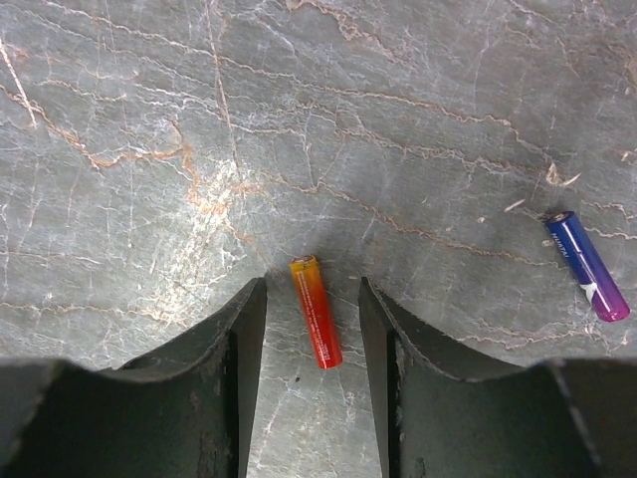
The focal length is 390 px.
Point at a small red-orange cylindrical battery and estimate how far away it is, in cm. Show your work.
Pixel: (316, 323)
Opposite edges: (302, 258), (332, 367)
Size in the image = √((332 − 302)² + (367 − 258)²) = 113 px
Physical size ≈ 4.3 cm
Distance from the camera = focal length × physical size ÷ size in the image = 390 × 4.3 ÷ 113 = 14.8 cm
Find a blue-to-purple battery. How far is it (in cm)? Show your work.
Pixel: (587, 265)
Opposite edges: (556, 213), (618, 320)
Size in the image = √((618 − 556)² + (320 − 213)²) = 124 px
Physical size ≈ 4.4 cm
Distance from the camera = focal length × physical size ÷ size in the image = 390 × 4.4 ÷ 124 = 13.8 cm
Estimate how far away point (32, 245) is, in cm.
15.9
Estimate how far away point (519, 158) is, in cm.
14.4
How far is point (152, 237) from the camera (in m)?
0.156
